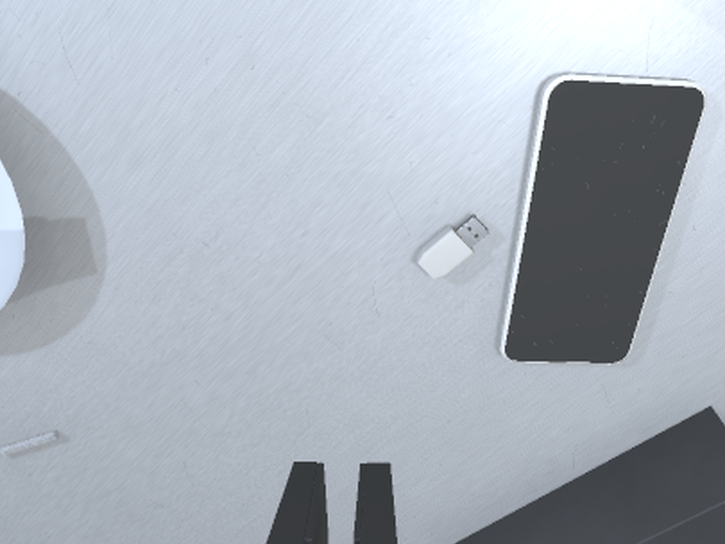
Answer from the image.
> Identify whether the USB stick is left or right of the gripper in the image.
right
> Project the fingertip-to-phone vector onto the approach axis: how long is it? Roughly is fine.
8 inches
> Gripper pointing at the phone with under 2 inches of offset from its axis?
no
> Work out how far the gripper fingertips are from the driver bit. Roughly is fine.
13 inches
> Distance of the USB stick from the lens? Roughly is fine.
12 inches
